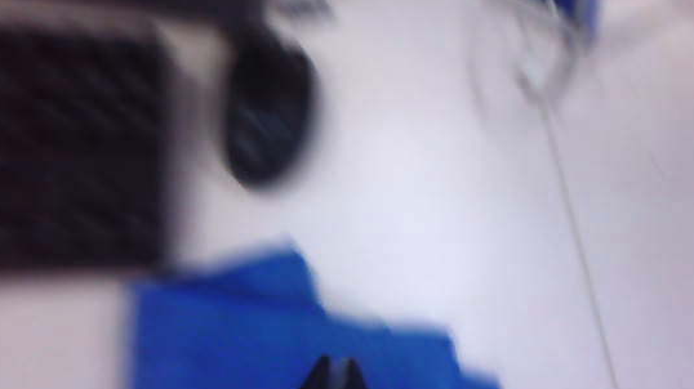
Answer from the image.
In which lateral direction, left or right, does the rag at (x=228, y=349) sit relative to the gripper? left
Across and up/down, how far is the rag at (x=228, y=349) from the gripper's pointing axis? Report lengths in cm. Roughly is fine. 7 to the left, 15 down
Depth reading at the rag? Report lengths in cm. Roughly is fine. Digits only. 29
